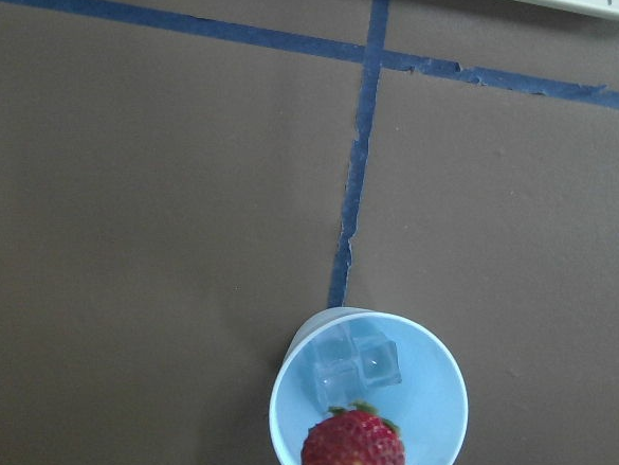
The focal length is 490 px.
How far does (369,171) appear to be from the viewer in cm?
26.9

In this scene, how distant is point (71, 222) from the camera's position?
0.260 meters

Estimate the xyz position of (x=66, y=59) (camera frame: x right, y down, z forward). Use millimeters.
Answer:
(-127, -90, 260)

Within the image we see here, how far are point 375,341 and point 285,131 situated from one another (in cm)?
12.1

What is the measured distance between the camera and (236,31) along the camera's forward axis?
0.871ft

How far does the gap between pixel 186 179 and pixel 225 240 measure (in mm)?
39

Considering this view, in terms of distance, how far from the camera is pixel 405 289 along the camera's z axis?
0.885ft

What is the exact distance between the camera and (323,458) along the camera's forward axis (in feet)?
0.475

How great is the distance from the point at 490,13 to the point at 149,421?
290 millimetres

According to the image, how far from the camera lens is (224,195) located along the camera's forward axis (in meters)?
0.265

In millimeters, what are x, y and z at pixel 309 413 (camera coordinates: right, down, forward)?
(0, 91, 246)

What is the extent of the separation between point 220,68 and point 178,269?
110 millimetres

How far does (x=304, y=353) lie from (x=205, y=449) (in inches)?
2.94

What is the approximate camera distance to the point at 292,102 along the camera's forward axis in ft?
0.876

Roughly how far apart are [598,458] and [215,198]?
0.854ft

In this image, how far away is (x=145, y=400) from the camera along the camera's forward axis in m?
0.261

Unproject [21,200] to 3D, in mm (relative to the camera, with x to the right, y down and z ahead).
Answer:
(-150, -17, 258)

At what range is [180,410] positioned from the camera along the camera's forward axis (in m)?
0.262
